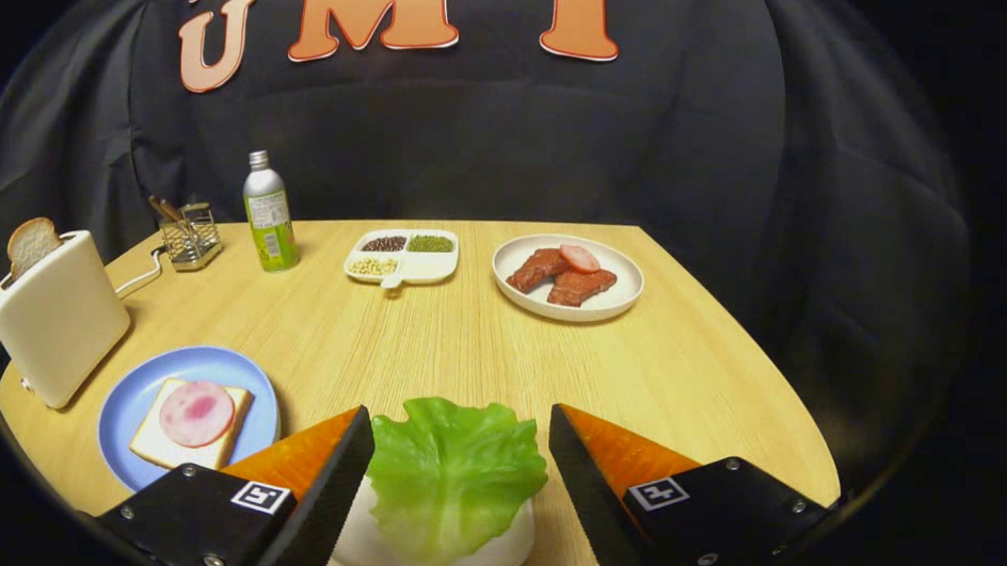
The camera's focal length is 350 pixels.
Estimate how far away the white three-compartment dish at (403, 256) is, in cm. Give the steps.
Physical size ~ 16.3 cm
Edge pixels: (346, 259), (459, 259)
Apparent size = 459 - 346 = 113 px
Distance from the camera = focal length * physical size / apparent size = 350 * 16.3 / 113 = 50.5 cm
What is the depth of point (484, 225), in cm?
64.3
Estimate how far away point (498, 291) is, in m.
0.44
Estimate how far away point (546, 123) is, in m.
0.61
